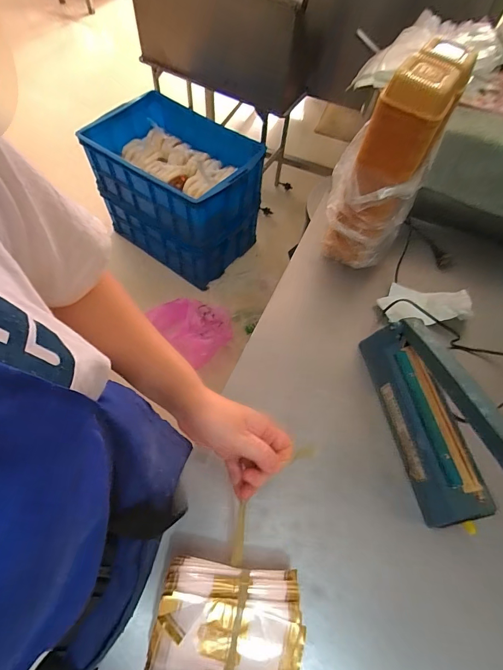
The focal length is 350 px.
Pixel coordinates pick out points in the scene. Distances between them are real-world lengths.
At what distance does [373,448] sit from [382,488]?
0.06m

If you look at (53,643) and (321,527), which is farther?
(321,527)

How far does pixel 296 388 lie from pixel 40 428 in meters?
0.49

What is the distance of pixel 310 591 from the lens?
465 mm

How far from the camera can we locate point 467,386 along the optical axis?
0.44 meters

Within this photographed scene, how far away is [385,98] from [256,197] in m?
1.07

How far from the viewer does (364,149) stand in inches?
21.76

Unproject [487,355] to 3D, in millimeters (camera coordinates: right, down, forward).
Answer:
(426, 37, 640)

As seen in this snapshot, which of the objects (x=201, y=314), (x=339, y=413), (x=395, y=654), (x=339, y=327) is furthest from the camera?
(x=201, y=314)

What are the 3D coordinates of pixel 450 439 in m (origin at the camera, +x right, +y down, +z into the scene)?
(0.272, 0.142, 0.484)

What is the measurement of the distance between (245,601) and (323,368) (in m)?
0.38

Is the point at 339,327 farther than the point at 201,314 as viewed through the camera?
No

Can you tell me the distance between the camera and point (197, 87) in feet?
5.38

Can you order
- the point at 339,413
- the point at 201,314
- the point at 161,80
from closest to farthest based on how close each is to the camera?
the point at 339,413 < the point at 201,314 < the point at 161,80

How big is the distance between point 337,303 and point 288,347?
0.466ft

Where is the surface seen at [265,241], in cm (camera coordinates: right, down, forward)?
(6.9, -46.3, 176.4)

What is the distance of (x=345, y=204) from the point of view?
61.7 cm

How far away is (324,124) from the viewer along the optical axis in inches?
88.13

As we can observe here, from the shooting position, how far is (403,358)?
0.55m

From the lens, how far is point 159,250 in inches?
63.16

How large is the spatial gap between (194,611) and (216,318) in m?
1.15

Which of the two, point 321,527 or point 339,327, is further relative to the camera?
point 339,327

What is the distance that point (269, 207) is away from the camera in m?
1.89
